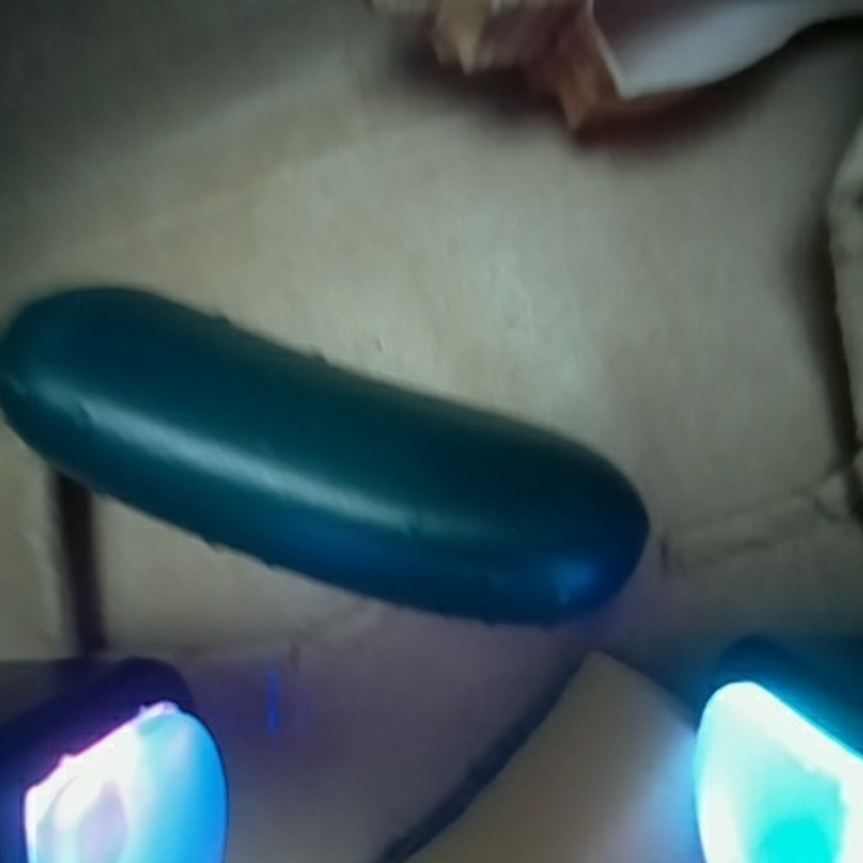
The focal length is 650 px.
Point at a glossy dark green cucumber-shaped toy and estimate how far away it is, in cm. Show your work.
Location: (390, 494)
Edge pixels: (279, 564), (347, 370)
Size in pixels = √((347 − 279)² + (564 − 370)²) = 206 px
Real size ≈ 2.2 cm
Depth = focal length × real size ÷ size in pixels = 650 × 2.2 ÷ 206 = 6.9 cm
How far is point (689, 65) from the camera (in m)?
0.071
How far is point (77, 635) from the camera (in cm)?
8.6
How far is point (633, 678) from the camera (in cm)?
8.3
